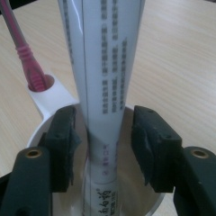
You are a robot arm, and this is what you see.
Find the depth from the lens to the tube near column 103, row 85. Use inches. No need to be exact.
3in
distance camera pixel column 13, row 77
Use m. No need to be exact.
0.30m
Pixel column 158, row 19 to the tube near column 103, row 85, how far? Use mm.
358mm
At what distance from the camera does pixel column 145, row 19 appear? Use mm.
392mm
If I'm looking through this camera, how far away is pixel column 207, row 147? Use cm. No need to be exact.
21cm
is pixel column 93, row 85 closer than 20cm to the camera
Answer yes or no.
yes
